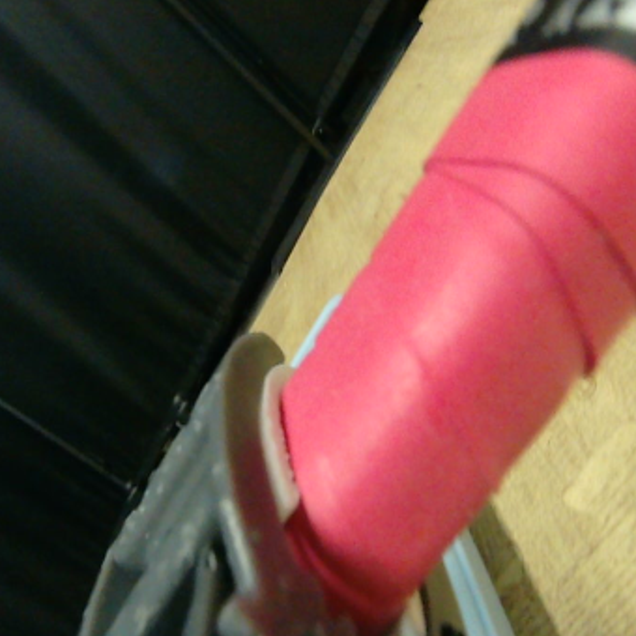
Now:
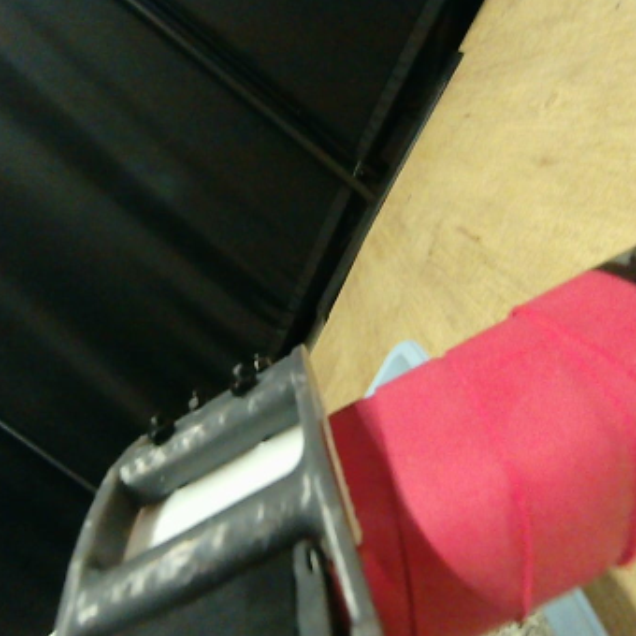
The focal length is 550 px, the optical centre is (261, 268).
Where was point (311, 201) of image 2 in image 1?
[269, 157]
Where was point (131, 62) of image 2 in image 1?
[94, 4]
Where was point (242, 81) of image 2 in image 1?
[206, 32]
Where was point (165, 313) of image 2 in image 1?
[123, 259]
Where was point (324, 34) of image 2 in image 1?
out of view
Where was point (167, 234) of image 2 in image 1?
[127, 182]
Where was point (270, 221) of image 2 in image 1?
[228, 175]
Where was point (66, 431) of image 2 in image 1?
[23, 368]
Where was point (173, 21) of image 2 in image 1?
out of view
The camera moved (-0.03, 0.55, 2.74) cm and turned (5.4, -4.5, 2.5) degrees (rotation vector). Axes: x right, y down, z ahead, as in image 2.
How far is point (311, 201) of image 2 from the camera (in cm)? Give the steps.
In image 1: (269, 157)
Lens distortion: small
Without the rotation = (269, 157) rotated by (-5.4, 4.5, -2.5) degrees = (308, 209)
Shift in y = 209 − 201 = 8 px, too small to triangulate
Depth by eye ≈ 60.1 cm
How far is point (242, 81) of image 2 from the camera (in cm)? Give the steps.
In image 1: (206, 32)
Lens distortion: small
Without the rotation = (206, 32) rotated by (-5.4, 4.5, -2.5) degrees = (242, 94)
Shift in y = 94 − 81 = 13 px
Pixels from centre = 94 − 268 = -174 px
Depth = (focal length × move down − pixels from centre × move ahead) ÷ shift = (550 × 0.55 − (-174) × 2.74) ÷ 13 = (302.5 − (-476.76)) ÷ 13 = 779.26 ÷ 13 = 59.9 cm
